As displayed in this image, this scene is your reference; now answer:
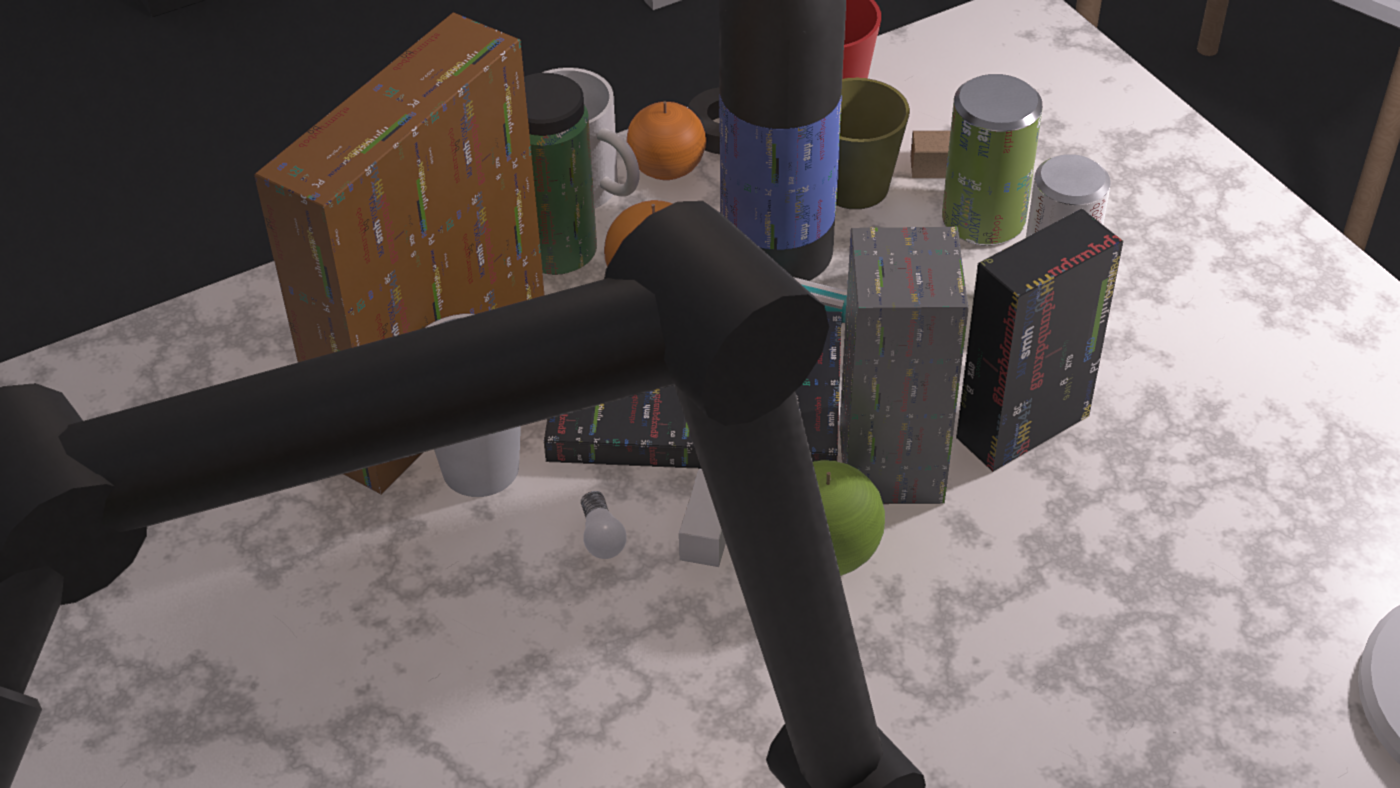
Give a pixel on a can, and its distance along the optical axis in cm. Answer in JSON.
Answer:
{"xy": [991, 158], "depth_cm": 147.0}

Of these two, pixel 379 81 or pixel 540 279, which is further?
pixel 540 279

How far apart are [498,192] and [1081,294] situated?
1.300 ft

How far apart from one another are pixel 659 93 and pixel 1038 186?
53.33 inches

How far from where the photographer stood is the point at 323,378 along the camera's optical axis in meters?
0.71

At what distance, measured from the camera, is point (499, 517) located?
1.36 m

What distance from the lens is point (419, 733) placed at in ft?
4.06

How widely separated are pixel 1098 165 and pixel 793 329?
749 millimetres

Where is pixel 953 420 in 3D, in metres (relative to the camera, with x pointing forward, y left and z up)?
(1.298, -0.166, -0.017)

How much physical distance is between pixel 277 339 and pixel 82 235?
113.7cm

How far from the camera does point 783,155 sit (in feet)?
4.64

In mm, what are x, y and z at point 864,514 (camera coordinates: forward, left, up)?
(1277, -106, -78)

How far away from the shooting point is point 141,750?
1.23 metres

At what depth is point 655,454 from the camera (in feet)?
4.52

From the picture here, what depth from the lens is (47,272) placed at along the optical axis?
2.46 metres

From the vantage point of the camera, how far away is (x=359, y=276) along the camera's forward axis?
48.81 inches

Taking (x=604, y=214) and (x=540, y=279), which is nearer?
(x=540, y=279)

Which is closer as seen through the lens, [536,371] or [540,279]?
[536,371]
